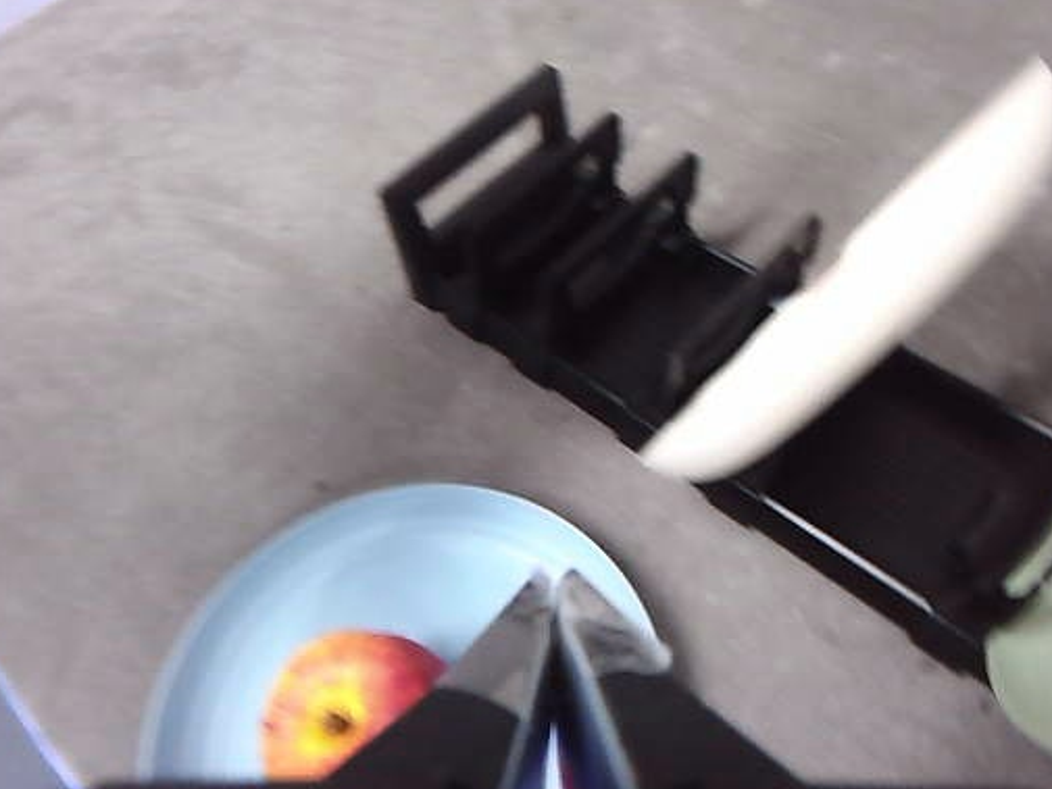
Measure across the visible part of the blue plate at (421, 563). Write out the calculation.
Actual size ≈ 18.1 cm
Edges: (152, 694), (582, 535)
Apparent size = √((582 - 152)² + (694 - 535)²) = 458 px
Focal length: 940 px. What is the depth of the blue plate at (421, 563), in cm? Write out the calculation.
Distance = focal length · actual size / apparent size = 940 · 18.1 / 458 = 37.1 cm
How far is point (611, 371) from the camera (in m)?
0.461
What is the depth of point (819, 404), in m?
0.299
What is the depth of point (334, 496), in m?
0.442
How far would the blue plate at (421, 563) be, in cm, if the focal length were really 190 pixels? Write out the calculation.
Distance = focal length · actual size / apparent size = 190 · 18.1 / 458 = 7.5 cm
